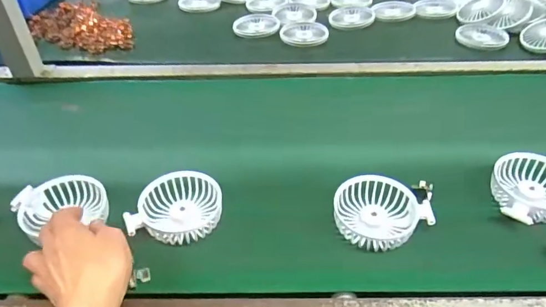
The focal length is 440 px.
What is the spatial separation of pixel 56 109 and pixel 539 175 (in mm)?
663

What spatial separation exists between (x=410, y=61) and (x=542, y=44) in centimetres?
22.4

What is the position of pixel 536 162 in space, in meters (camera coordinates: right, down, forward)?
(0.315, 0.010, 0.521)

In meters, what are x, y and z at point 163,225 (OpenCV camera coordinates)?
(-0.118, 0.077, 0.469)

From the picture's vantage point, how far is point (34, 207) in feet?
1.58

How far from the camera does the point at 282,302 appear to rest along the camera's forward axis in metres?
0.41

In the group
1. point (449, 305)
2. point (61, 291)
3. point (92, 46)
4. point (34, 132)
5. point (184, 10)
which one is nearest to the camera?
point (61, 291)

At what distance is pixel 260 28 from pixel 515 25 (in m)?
0.45

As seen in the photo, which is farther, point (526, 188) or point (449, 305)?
point (526, 188)

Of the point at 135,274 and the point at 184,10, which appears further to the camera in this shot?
the point at 184,10

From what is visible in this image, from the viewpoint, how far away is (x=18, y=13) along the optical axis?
0.66m

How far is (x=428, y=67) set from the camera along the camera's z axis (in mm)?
709

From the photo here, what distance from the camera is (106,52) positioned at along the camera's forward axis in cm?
77.0

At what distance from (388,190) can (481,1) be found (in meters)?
0.54

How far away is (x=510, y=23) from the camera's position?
782mm

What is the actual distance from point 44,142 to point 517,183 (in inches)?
25.46

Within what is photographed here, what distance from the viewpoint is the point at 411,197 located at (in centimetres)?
47.7

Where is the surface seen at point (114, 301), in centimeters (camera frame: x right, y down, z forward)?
(-12.3, 11.4, 33.6)

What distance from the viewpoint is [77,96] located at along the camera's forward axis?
66.3cm

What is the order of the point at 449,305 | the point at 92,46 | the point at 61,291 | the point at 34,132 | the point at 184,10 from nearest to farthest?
the point at 61,291
the point at 449,305
the point at 34,132
the point at 92,46
the point at 184,10

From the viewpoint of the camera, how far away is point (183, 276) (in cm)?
45.3

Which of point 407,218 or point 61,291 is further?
point 407,218
